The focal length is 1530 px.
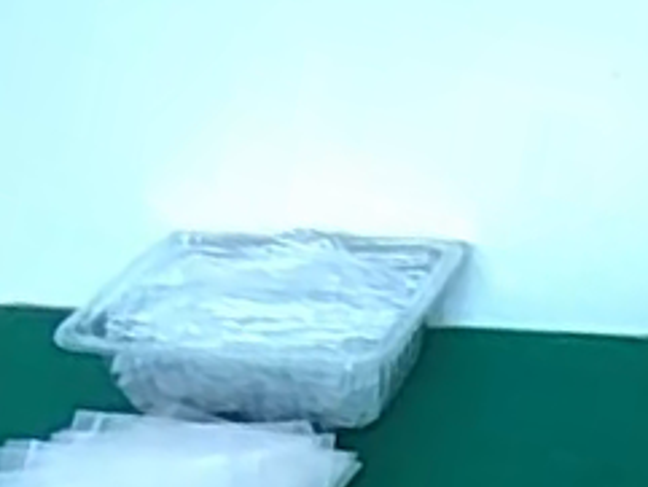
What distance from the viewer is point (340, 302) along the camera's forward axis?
0.725m

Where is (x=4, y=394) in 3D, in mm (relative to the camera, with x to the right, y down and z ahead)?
(-174, 82, 837)

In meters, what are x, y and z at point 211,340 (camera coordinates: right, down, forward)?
(-0.053, 0.046, 0.723)

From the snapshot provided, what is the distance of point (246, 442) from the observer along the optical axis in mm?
647

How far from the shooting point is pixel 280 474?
2.093ft

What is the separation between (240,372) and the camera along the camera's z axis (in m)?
0.713

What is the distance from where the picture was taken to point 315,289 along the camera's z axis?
0.739m

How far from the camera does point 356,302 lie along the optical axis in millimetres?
723

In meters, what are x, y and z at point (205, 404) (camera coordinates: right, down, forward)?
(-0.057, 0.079, 0.743)

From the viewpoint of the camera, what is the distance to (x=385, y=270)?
2.441 feet

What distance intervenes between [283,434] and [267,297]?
0.090 meters

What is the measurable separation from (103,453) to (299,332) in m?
0.115

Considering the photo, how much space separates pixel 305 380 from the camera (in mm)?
700

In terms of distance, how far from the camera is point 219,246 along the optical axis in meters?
0.796

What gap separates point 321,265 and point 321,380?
78 mm

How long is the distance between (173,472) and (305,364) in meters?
0.105
